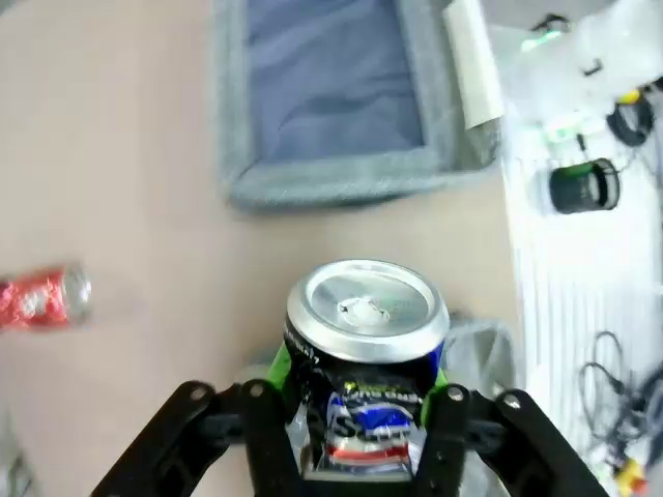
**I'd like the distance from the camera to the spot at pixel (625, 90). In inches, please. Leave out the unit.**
13.4

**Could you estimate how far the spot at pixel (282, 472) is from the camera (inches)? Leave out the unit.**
3.0

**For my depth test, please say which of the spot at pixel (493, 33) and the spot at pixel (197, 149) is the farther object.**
spot at pixel (493, 33)

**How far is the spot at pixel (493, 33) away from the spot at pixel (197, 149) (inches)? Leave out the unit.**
20.0

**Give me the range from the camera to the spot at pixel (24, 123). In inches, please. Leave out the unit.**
11.4

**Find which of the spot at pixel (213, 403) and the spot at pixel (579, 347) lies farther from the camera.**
spot at pixel (579, 347)

